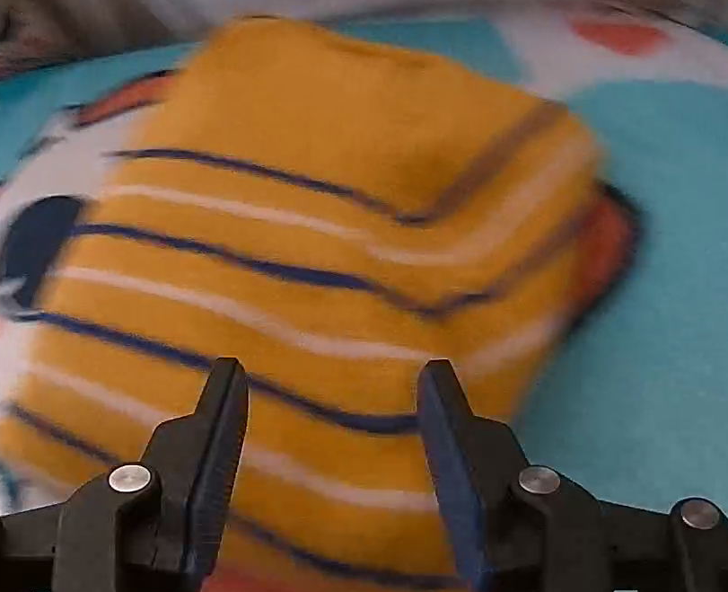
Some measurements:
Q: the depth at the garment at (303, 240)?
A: 7.2 in
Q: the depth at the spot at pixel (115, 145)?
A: 13.4 in
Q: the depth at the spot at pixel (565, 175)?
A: 7.7 in
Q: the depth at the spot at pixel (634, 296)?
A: 7.9 in
